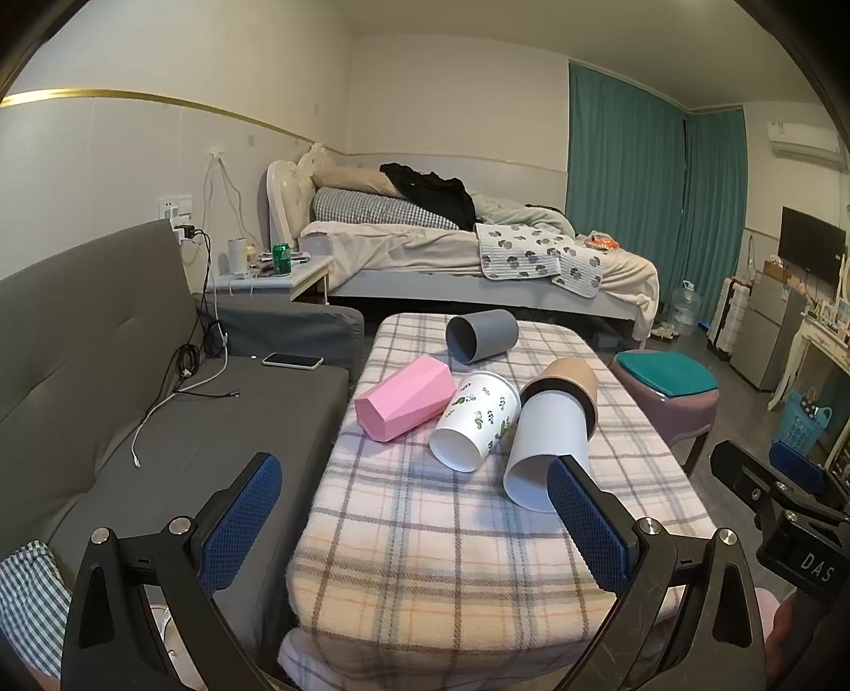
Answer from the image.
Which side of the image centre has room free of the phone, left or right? Right.
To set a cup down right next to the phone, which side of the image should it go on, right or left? Left.
